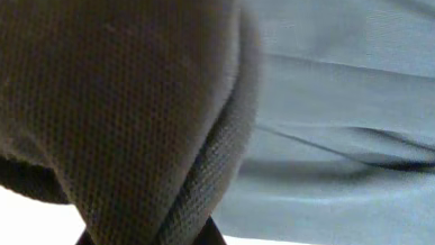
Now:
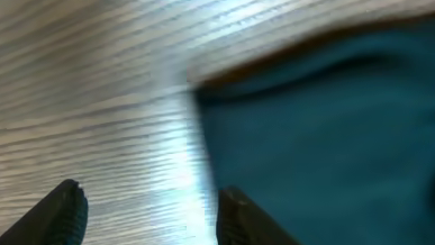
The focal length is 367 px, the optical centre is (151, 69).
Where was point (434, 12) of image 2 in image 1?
out of view
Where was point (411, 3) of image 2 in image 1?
out of view
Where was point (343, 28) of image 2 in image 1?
out of view
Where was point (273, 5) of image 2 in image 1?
out of view
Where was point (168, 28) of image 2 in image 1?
out of view
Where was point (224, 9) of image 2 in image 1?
out of view
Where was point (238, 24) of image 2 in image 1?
out of view
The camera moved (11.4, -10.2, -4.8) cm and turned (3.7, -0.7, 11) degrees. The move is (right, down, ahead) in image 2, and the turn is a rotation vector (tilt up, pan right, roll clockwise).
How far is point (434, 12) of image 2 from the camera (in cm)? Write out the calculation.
Match in image 1: out of view, so can't triangulate
Estimated depth ~ 21.4 cm
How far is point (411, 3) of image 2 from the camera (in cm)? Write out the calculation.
Match in image 1: out of view, so can't triangulate
Estimated depth ~ 21.2 cm
